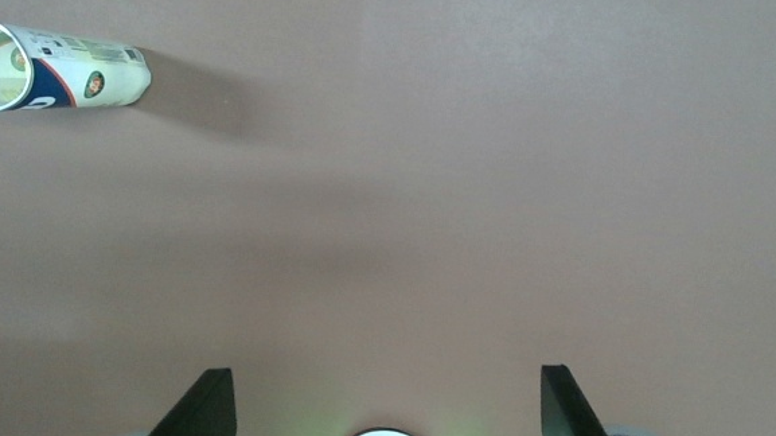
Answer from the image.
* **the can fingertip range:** 17.6 inches
